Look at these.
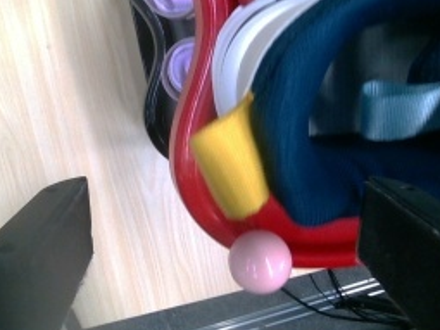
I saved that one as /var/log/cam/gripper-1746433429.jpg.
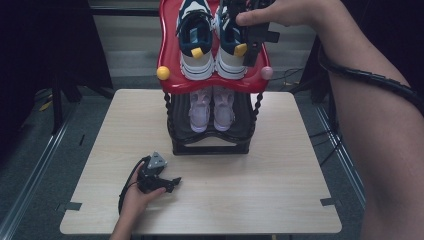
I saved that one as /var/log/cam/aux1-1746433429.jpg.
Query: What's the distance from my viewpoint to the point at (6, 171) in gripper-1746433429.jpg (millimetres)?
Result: 459 millimeters.
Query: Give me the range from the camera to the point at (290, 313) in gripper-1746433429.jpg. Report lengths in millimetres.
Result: 1435 millimeters.
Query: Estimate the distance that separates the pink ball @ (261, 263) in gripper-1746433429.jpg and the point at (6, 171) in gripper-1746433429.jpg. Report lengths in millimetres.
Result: 409 millimeters.
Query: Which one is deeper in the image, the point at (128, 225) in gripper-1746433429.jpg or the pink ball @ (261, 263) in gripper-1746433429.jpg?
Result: The point at (128, 225) in gripper-1746433429.jpg.
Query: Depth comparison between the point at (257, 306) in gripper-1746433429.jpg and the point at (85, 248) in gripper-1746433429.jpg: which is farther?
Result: The point at (257, 306) in gripper-1746433429.jpg.
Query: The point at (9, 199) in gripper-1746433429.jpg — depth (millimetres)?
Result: 468 millimeters.
